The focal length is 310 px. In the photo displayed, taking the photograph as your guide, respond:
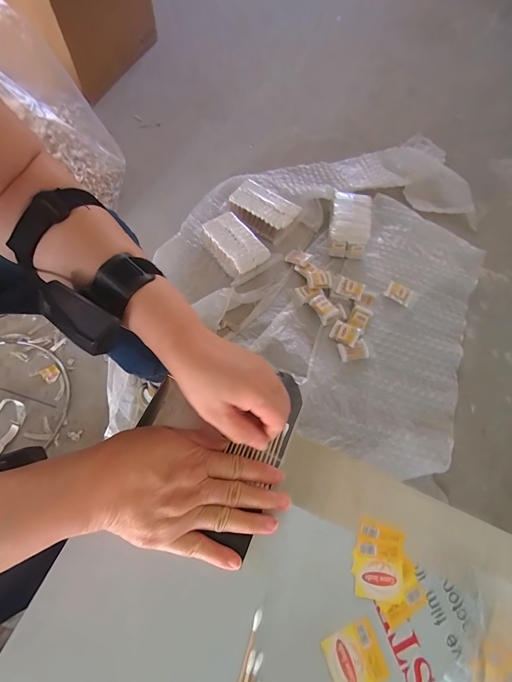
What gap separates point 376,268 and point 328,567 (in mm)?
857

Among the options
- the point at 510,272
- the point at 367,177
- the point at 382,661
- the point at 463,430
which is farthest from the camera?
the point at 367,177

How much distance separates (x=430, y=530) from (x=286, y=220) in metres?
0.858

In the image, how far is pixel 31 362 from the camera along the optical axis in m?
0.786

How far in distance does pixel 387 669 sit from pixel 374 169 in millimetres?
1229

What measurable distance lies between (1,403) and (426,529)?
2.901 feet

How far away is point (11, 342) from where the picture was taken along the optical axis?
2.589ft

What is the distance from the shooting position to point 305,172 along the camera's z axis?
1106 millimetres

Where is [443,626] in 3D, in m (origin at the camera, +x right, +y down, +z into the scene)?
(0.155, 0.235, 0.253)

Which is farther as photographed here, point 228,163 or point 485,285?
point 228,163

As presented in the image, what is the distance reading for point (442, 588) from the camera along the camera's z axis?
26.3 cm

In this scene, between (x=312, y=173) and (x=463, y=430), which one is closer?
(x=463, y=430)

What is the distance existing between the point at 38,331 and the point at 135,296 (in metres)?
0.718

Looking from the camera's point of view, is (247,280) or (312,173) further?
(312,173)

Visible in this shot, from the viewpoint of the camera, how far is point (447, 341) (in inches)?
33.77

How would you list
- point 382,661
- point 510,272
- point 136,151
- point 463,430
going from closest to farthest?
point 382,661
point 463,430
point 510,272
point 136,151

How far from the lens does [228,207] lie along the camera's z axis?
976 mm

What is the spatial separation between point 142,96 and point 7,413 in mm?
1424

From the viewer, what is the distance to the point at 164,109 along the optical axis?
4.492 ft

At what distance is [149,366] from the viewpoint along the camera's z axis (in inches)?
21.15

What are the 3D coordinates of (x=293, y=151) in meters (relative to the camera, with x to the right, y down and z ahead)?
(0.152, -0.769, 1.243)

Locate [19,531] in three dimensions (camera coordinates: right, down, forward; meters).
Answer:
(-0.158, 0.128, 0.206)

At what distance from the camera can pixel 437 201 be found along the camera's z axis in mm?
1054
